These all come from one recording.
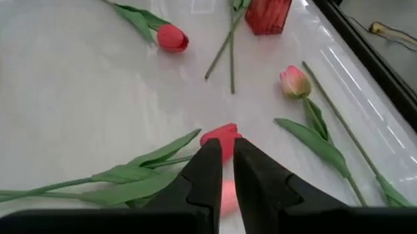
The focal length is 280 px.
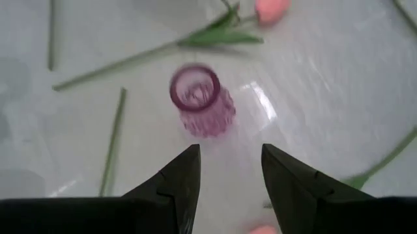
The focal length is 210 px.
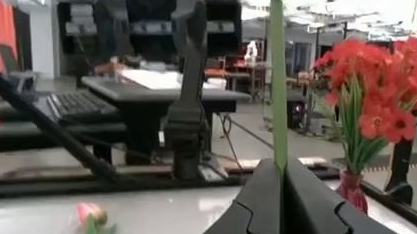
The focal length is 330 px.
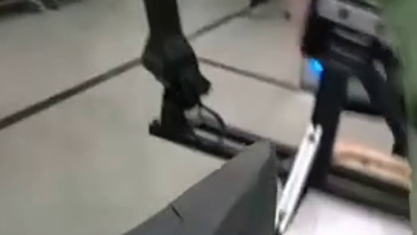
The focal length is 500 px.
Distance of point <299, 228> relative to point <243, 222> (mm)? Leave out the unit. 610
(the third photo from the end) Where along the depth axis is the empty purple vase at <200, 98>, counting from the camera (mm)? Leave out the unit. 155
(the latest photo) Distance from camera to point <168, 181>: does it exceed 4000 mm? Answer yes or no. No
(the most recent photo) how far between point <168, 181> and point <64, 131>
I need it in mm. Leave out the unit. 580
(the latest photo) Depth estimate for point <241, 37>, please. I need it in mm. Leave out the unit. 3700
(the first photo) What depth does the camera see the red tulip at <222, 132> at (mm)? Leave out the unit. 291
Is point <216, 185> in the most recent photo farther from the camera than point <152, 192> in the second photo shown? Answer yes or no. Yes
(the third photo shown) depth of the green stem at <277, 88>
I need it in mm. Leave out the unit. 102
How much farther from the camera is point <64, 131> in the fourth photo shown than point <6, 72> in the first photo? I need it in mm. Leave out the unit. 2051
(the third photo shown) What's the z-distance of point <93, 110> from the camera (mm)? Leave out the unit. 926
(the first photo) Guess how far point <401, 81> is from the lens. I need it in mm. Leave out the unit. 409
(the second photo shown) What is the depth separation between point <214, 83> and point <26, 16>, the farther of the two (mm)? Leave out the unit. 171
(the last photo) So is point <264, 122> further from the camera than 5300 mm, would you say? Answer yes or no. No
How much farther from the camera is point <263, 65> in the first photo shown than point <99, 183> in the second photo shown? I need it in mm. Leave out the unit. 146
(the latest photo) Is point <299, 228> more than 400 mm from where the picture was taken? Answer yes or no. Yes
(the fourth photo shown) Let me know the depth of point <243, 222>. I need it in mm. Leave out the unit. 82
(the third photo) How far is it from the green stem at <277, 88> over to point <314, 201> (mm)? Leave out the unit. 42
